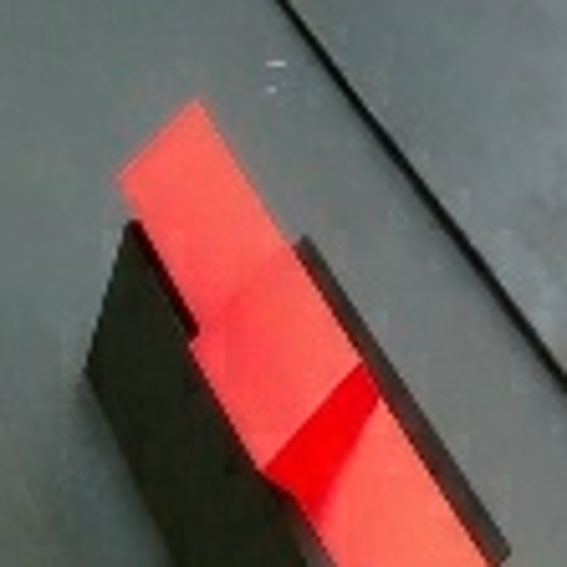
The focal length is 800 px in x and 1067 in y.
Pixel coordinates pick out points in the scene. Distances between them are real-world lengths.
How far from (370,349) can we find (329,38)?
265 millimetres

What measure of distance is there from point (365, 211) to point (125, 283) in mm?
194

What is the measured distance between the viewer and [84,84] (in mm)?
389

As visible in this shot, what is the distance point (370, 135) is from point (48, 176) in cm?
21.3

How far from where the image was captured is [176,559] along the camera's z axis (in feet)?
0.821

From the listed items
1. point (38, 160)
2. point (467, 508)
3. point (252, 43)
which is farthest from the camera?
point (252, 43)

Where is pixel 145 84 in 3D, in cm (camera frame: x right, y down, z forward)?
(-6.7, -7.5, 41.3)

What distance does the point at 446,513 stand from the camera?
205 millimetres

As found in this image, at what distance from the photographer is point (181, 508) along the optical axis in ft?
0.806

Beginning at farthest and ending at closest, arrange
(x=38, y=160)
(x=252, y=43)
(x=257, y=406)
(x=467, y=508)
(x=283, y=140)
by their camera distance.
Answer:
(x=252, y=43) → (x=283, y=140) → (x=38, y=160) → (x=467, y=508) → (x=257, y=406)

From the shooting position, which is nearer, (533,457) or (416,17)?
(533,457)

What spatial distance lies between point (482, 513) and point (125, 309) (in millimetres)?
126

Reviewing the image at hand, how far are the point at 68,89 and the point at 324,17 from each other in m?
0.201

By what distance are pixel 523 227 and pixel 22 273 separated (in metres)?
0.263

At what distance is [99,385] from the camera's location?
10.91 inches

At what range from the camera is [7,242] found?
306mm

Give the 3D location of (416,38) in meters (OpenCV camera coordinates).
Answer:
(0.084, -0.117, 0.499)

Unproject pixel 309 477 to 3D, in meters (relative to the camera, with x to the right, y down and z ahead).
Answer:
(0.007, 0.038, 0.212)

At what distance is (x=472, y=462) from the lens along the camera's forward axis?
0.339 m

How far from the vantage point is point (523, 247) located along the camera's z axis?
0.431 m

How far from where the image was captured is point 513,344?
1.346 feet

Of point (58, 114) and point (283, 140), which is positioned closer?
point (58, 114)

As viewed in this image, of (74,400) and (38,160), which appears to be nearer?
(74,400)
